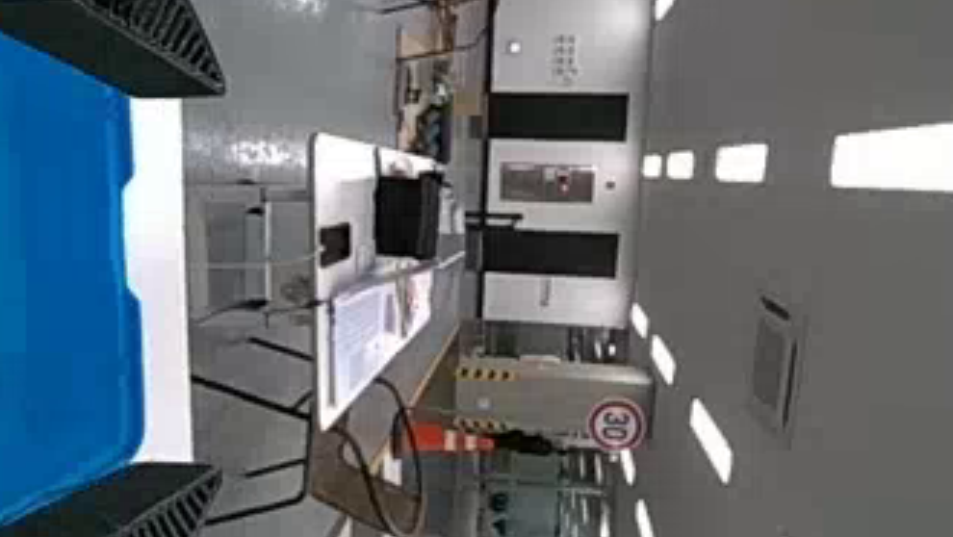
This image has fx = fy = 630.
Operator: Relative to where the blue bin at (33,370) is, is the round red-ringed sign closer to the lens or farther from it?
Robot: farther
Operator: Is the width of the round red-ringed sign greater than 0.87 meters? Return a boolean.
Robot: false
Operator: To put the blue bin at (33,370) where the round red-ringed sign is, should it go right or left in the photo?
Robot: right
